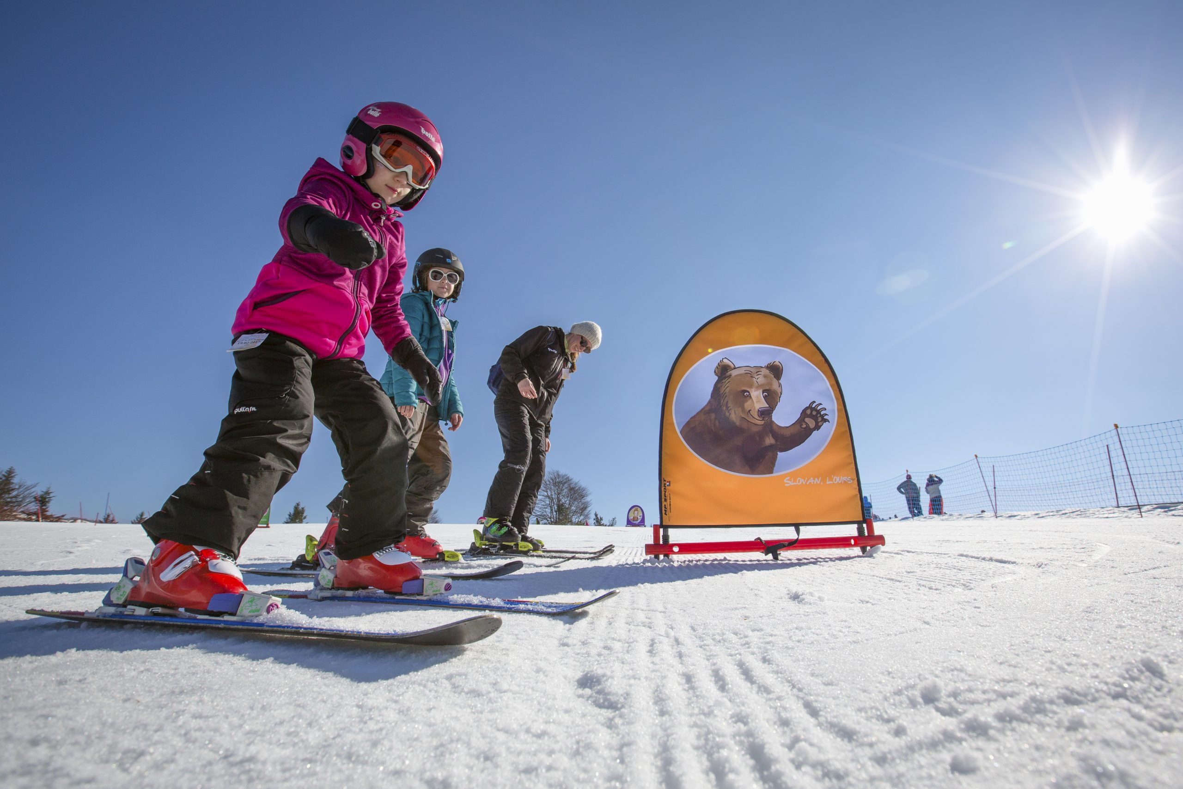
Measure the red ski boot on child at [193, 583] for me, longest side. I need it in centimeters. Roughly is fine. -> around 29 centimeters
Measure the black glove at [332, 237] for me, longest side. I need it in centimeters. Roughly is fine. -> around 21 centimeters
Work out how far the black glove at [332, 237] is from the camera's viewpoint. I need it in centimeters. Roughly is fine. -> Maybe 125 centimeters.
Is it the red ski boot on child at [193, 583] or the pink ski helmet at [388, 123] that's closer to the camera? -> The red ski boot on child, I think.
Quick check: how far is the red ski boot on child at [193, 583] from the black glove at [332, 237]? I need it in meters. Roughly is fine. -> Looks like 0.73 meters.
